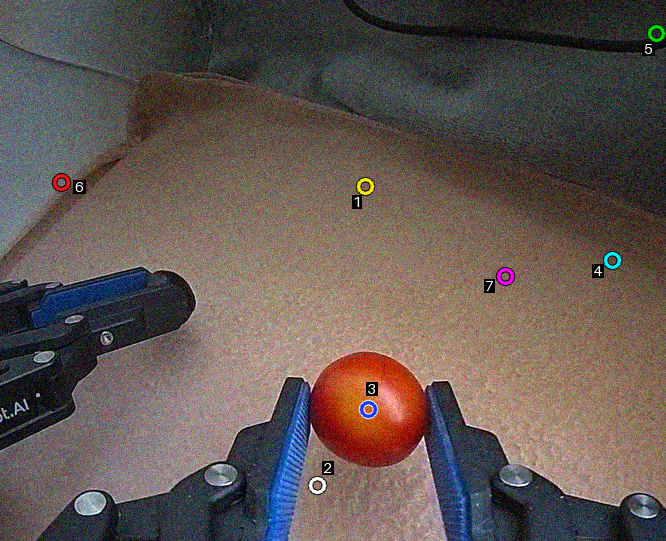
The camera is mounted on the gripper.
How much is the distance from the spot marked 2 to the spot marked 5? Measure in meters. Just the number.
0.202
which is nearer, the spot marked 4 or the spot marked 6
spot marked 4
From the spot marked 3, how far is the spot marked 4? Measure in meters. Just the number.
0.130
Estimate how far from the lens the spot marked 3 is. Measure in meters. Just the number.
0.107
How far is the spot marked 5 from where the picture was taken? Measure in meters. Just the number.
0.105
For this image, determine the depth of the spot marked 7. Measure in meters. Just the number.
0.172
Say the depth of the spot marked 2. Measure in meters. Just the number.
0.139
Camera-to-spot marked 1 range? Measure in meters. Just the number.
0.225
